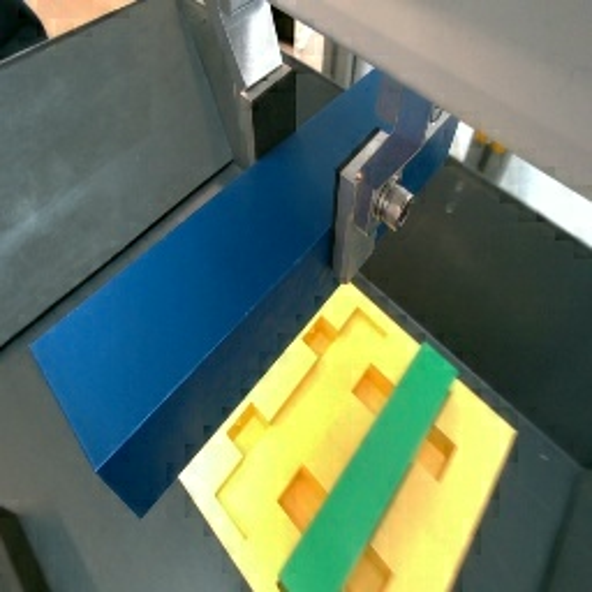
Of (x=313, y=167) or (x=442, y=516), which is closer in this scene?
(x=313, y=167)

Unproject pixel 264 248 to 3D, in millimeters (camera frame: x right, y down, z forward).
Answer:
(-9, -13, 129)

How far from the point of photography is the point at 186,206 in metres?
0.529

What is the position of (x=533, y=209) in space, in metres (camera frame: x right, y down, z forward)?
(0.215, -0.057, 0.316)

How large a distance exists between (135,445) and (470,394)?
333 millimetres

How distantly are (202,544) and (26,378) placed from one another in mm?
250

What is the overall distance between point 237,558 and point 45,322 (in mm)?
328

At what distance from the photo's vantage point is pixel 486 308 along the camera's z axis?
37.7 centimetres

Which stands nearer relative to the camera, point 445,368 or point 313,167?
point 313,167

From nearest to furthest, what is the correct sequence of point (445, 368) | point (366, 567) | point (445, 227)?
point (366, 567), point (445, 368), point (445, 227)

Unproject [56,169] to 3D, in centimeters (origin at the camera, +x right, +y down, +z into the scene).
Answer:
(-29.2, -11.8, 44.8)

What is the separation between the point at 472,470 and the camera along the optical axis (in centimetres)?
31.4

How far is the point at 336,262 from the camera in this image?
0.142 meters

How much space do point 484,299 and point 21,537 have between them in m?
0.476

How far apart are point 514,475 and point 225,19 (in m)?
0.405

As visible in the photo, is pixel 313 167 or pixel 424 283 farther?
pixel 424 283

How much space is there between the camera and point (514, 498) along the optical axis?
1.164 feet

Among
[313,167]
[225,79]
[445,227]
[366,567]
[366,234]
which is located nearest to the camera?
[366,234]

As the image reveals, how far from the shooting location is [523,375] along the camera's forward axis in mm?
377

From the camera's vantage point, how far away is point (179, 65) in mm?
527

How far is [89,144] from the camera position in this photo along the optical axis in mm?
467

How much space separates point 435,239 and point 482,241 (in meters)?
0.047

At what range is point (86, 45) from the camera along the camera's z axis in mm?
467
